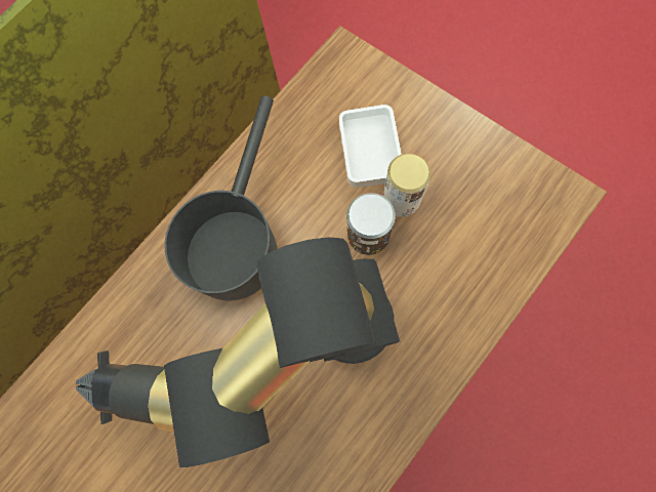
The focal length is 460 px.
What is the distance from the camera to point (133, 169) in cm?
109.7

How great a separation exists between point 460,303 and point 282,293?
0.41 meters

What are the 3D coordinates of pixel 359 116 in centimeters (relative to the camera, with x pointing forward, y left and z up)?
(85.9, -5.7, 24.3)

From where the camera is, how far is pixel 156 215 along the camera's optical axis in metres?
1.30

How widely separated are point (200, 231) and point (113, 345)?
0.25m

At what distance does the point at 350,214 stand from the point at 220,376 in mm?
321

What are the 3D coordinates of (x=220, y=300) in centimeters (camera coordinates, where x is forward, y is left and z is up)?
(79.0, 18.8, -9.5)

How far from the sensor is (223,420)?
0.49 meters

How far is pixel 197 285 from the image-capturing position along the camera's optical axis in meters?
0.79

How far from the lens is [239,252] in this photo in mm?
807

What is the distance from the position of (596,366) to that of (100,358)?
134.9 cm

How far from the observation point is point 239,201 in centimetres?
77.0

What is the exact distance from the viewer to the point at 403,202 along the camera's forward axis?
0.74 meters

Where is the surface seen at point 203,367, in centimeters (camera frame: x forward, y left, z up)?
(50.1, 13.8, -13.4)

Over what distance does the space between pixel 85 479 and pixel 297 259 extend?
57.8 centimetres

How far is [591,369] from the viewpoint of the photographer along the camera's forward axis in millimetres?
1373

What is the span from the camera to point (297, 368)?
492 millimetres
